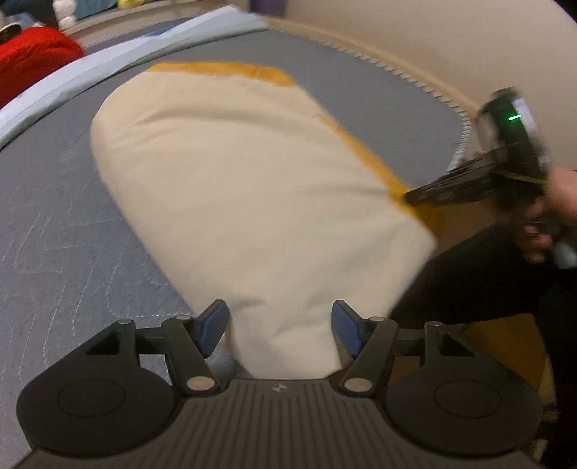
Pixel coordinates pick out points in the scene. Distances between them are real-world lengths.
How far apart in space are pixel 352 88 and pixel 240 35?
551 mm

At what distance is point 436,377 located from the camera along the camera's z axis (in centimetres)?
5.8

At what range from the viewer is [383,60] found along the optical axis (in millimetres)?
753

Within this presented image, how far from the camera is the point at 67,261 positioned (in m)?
0.22

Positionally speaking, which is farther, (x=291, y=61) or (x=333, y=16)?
(x=333, y=16)

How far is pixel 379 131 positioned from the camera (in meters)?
0.40

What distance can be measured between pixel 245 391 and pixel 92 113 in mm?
576

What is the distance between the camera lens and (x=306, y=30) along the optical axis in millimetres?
822

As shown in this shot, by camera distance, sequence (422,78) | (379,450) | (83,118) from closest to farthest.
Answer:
(379,450), (83,118), (422,78)

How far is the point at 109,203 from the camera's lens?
267 mm

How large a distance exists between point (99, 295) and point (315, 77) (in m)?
0.58

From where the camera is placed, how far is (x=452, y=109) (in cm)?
60.4

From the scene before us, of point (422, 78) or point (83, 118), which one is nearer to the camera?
point (83, 118)

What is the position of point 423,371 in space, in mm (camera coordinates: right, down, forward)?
(40, 36, 61)

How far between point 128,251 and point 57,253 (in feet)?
0.32

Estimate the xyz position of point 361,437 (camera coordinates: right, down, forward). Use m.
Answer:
(0.017, 0.041, 0.043)

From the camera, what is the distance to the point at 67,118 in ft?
1.25

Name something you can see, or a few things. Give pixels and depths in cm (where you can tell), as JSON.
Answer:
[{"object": "pale blue sheet", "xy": [108, 61], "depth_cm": 50.2}, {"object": "small green light", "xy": [514, 117]}, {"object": "garment", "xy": [252, 188]}]
